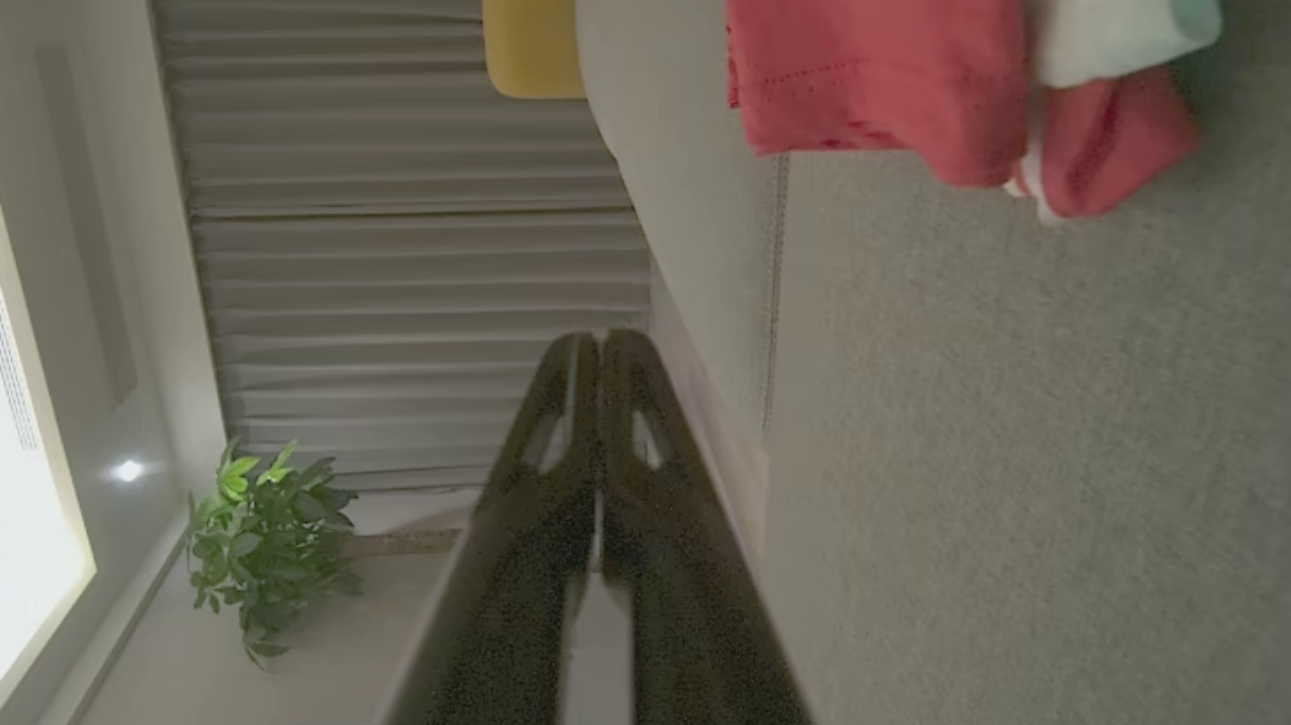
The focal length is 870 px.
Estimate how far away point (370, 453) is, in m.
4.373
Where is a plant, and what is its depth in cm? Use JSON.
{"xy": [273, 526], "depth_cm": 342.6}
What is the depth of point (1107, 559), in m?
0.175
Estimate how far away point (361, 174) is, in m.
3.859
